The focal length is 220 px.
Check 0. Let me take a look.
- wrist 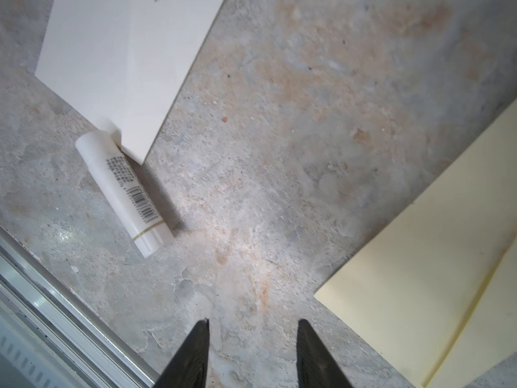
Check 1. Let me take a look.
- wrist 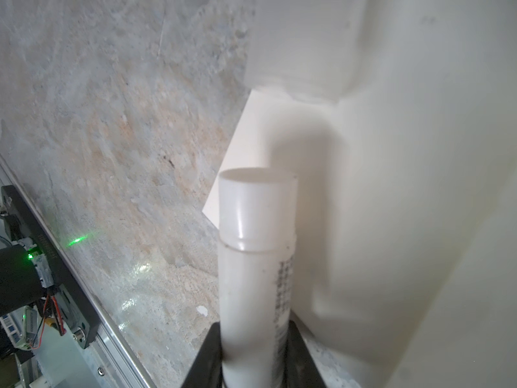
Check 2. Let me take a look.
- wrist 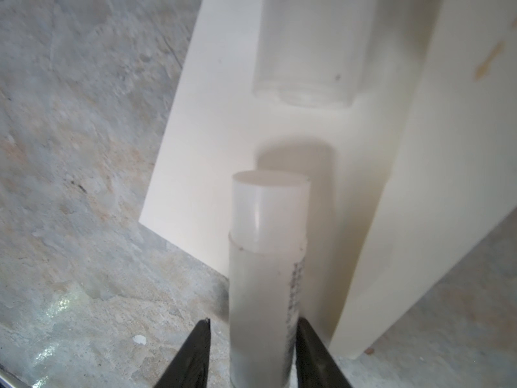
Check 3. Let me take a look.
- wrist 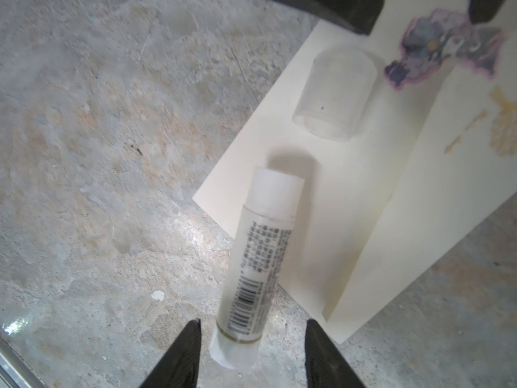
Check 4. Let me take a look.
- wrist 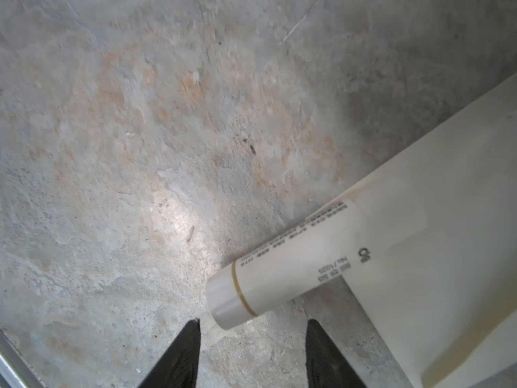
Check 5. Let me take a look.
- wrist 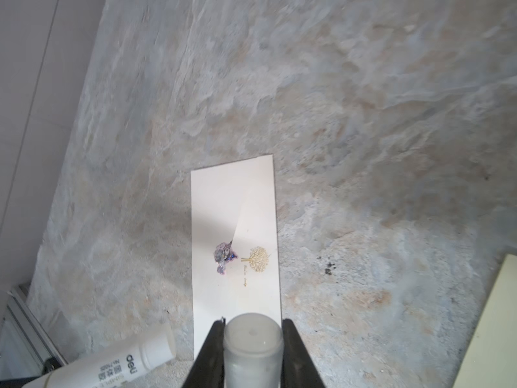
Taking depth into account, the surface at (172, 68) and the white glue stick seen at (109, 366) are 336 mm apart.
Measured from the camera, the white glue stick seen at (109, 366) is 129 mm away.
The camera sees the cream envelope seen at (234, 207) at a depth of 249 mm.
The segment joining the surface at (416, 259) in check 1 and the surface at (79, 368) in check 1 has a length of 451 mm.
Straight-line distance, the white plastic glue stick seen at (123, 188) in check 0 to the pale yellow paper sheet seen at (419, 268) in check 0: 202 mm.
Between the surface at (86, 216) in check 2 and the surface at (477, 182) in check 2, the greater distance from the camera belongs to the surface at (86, 216) in check 2.
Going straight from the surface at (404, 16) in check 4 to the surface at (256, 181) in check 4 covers 90 mm.
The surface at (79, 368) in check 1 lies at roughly 295 mm from the camera.
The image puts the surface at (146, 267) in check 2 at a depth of 102 mm.
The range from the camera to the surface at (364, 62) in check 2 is 67 mm.
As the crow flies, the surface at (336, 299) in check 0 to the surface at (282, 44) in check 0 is 160 mm.
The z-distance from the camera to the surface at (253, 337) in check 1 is 65 mm.
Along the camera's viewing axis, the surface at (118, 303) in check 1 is 184 mm out.
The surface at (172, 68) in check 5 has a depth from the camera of 322 mm.
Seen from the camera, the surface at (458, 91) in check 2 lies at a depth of 65 mm.
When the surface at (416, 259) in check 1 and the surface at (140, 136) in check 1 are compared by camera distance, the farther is the surface at (140, 136) in check 1.
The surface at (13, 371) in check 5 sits 399 mm from the camera.
